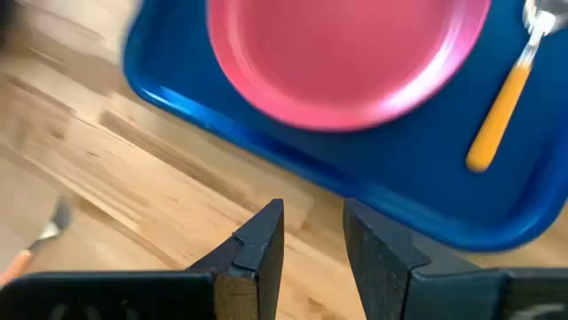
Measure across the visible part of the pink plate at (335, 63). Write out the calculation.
Actual span ≈ 21.1 cm
Edges: (221, 65), (460, 65)
Apparent span = 460 − 221 = 239 px
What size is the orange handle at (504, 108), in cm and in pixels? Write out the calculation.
Actual span ≈ 10.0 cm
Edges: (473, 171), (525, 66)
Apparent span = √((525 − 473)² + (171 − 66)²) = 117 px
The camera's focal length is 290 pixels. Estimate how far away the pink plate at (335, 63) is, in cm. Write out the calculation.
Distance = focal length × actual span / apparent span = 290 × 21.1 / 239 = 25.6 cm
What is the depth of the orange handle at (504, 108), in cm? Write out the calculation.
Distance = focal length × actual span / apparent span = 290 × 10.0 / 117 = 24.8 cm
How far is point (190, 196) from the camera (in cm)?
32.0
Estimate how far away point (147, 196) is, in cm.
33.2
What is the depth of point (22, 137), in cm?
38.1
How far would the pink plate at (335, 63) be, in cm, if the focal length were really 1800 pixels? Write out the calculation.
Distance = focal length × actual span / apparent span = 1800 × 21.1 / 239 = 158.9 cm
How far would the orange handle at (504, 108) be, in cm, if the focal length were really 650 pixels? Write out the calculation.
Distance = focal length × actual span / apparent span = 650 × 10.0 / 117 = 55.6 cm
